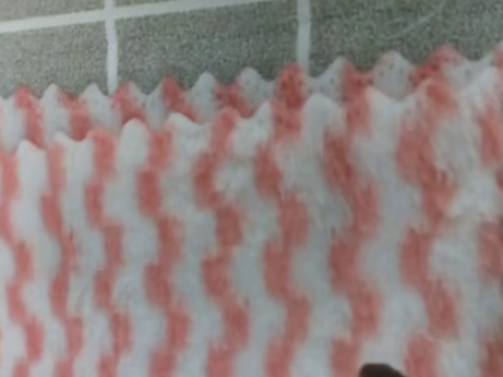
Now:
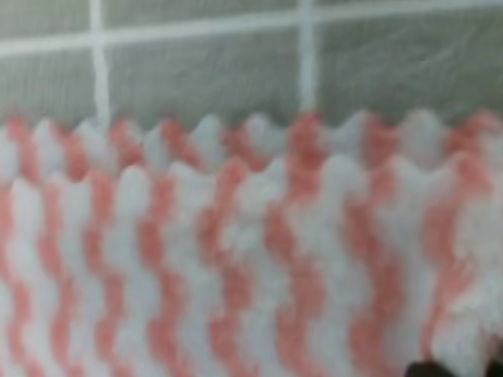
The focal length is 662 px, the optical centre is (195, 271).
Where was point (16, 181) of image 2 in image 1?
[22, 145]
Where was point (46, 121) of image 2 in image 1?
[53, 87]
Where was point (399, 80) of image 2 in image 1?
[385, 43]
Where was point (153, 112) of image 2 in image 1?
[160, 79]
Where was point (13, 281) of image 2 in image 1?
[17, 245]
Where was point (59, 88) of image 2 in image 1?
[71, 60]
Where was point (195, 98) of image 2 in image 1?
[201, 65]
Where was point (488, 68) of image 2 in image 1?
[461, 30]
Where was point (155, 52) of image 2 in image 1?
[164, 25]
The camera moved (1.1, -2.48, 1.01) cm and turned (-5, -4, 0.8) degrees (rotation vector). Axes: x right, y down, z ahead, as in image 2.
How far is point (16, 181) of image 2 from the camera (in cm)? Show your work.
Same point in image 1: (22, 145)
Lens distortion: small
Without the rotation = (22, 145) rotated by (5, 4, -0.8) degrees = (65, 89)
Parallax in y = 89 - 181 = -92 px
Pixels from centre = 89 - 271 = -182 px
Depth = (focal length · move down - pixels from centre · move ahead) / parallax = (662 · (-2.48) - (-182) · 1.01) / (-92) = (-1641.76 - (-183.82)) / (-92) = -1457.94 / (-92) = 15.8 cm
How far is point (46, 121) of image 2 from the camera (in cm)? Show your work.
Same point in image 1: (53, 87)
Lens distortion: small
Without the rotation = (53, 87) rotated by (5, 4, -0.8) degrees = (94, 28)
Parallax in y = 28 - 121 = -93 px
Pixels from centre = 28 - 271 = -243 px
Depth = (focal length · move down - pixels from centre · move ahead) / parallax = (662 · (-2.48) - (-243) · 1.01) / (-93) = (-1641.76 - (-245.43)) / (-93) = -1396.33 / (-93) = 15.0 cm
